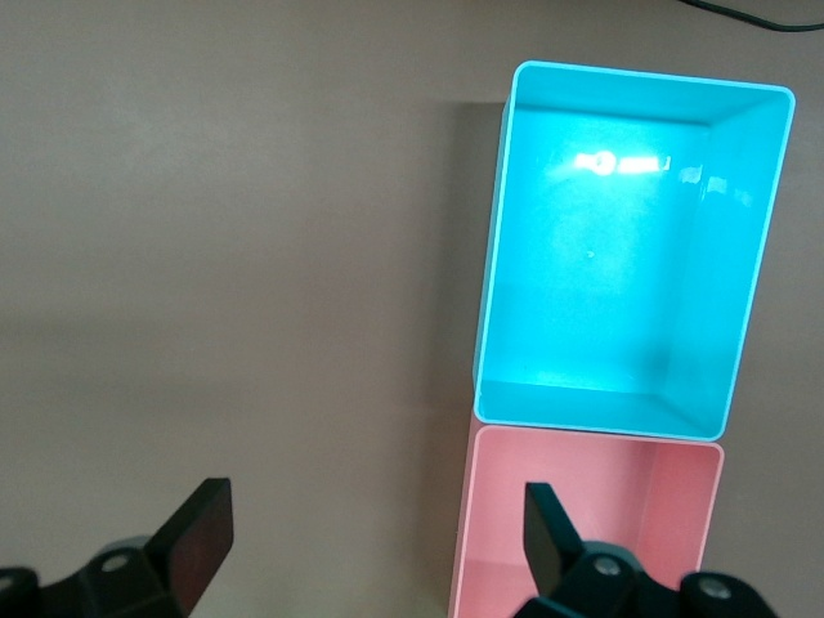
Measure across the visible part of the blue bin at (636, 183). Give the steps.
Actual span ≈ 32.4 cm
Edges: (611, 431), (653, 73)
Apparent span = √((653 − 611)² + (431 − 73)²) = 360 px
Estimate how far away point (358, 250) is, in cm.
53.9
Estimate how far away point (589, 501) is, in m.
0.59
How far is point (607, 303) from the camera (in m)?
0.55
